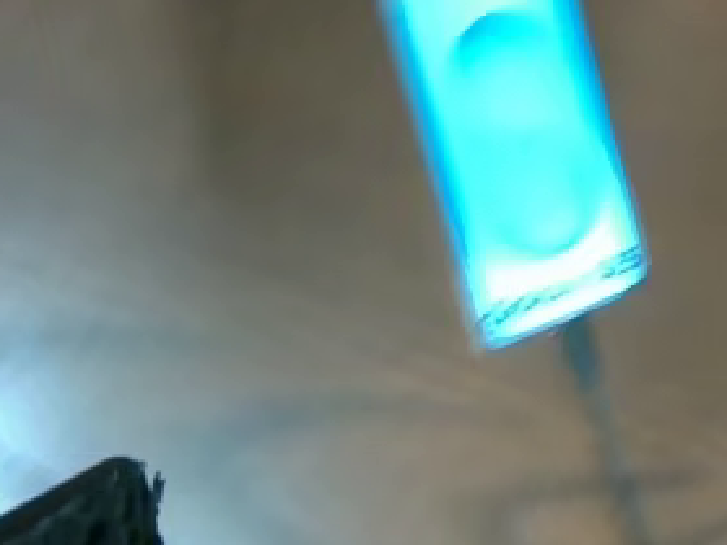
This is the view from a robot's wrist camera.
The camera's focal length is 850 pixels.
Measure how much further back pixel 517,118 is relative to pixel 32,528. I need it in millimeters. Answer in JSON.
=> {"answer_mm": 219}
Between pixel 517,118 and pixel 102,476, what's the distance? I need it in millimeters. Answer in JSON.
=> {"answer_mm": 236}
Range to pixel 86,198? I need it in millimeters. Answer in JSON.
=> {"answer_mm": 284}
Based on this photo, what's the distance between pixel 577,169 and pixel 697,112? I need it in millimeters. Answer in JSON.
=> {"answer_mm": 67}
From where the camera sits, does pixel 577,169 lie nearer than pixel 102,476? Answer in JSON.
=> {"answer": false}
In three-dimensional space, how far apart are pixel 634,364 and pixel 86,198? I need it in millimeters. Answer in JSON.
=> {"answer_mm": 214}
Depth reading at pixel 634,364? I need it in millimeters. Answer in JSON.
=> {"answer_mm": 340}
